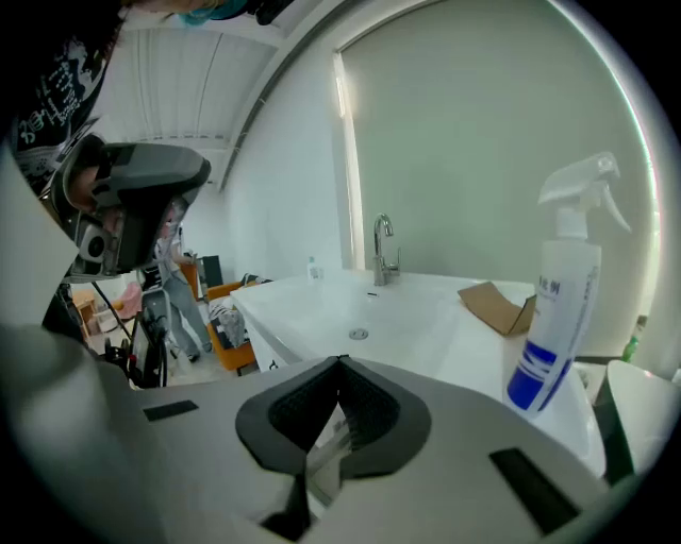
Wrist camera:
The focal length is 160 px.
### Estimate the distance between the camera and the spot at pixel (438,214). Roughly is fine.
0.60 metres

### How far does the spot at pixel (255,202) sit from the spot at pixel (438,214)? Roughly is fine.
1.71 metres

### Distance of the spot at pixel (431,307) from the lens? Roughly is fine.
0.43 metres

### Tell me if the spot at pixel (204,193) is farther away than the spot at pixel (255,202). Return a boolean.
true

### Depth estimate for the spot at pixel (478,373), please. Roughly is fine.
0.17 metres

### Of the two, the spot at pixel (249,219) and the spot at pixel (299,203), which one is farther back?
the spot at pixel (249,219)

